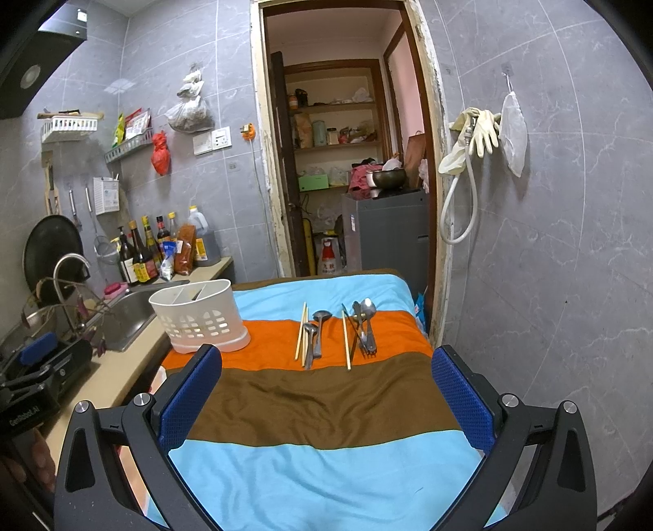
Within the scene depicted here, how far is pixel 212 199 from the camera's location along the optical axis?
37.37 inches

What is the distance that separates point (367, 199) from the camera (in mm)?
1327

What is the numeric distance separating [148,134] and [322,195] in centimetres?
156.3

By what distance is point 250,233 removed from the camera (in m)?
1.01

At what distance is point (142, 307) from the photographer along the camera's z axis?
82.2 cm

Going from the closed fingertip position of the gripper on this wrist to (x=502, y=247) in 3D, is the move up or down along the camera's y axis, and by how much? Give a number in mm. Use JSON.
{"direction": "up", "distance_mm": 129}

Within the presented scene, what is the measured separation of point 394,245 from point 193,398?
1.43 meters

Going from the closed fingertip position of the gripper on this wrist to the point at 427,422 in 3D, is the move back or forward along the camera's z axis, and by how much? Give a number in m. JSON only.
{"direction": "forward", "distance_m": 0.128}

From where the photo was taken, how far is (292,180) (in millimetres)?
1728

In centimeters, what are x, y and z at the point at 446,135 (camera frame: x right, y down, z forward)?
(51.4, -57.3, 84.7)

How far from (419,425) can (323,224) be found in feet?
6.67

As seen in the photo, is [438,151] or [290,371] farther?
[438,151]

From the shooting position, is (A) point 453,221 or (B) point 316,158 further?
(B) point 316,158

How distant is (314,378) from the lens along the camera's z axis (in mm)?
369

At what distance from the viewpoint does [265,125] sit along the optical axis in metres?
0.85

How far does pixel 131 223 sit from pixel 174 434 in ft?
3.42

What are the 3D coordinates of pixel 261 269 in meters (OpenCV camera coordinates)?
(-0.273, -0.014, 1.073)

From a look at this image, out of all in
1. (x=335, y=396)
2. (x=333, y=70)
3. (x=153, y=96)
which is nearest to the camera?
(x=335, y=396)

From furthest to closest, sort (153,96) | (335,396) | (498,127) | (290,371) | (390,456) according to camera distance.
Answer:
(153,96)
(498,127)
(290,371)
(335,396)
(390,456)

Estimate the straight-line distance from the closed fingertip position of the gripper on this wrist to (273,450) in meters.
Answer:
0.23

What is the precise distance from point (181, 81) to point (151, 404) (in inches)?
49.00

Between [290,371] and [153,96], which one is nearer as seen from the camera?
[290,371]

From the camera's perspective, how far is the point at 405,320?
19.83 inches

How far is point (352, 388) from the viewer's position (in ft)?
1.11

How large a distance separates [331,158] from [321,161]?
93 millimetres

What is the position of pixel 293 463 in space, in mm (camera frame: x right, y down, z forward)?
(-36, 220, 226)

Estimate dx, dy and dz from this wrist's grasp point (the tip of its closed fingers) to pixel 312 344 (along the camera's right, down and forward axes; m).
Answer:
(-0.023, 0.096, 0.322)
